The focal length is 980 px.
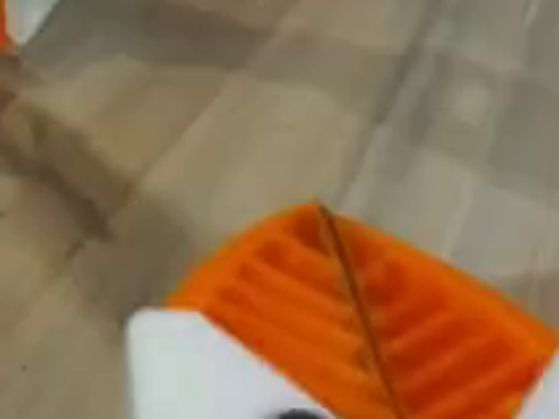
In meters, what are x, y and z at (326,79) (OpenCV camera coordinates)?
(0.026, -0.079, 0.606)

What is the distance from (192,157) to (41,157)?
0.08 m

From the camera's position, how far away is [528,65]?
2.217 feet

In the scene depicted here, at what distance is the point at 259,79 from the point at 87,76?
4.11 inches

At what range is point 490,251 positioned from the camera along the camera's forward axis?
50.2 cm

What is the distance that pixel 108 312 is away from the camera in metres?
0.40

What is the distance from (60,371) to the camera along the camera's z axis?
14.61 inches

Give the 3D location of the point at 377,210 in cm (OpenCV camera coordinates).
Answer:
(4.7, 0.1, 50.7)

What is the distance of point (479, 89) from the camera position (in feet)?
2.08

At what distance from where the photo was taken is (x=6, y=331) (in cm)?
38.0

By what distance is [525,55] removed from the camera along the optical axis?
2.251ft

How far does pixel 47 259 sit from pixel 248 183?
0.404 feet

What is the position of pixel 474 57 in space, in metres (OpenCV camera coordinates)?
(0.122, -0.098, 0.667)

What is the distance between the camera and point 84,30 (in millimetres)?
588

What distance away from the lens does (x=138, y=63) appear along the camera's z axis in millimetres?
573
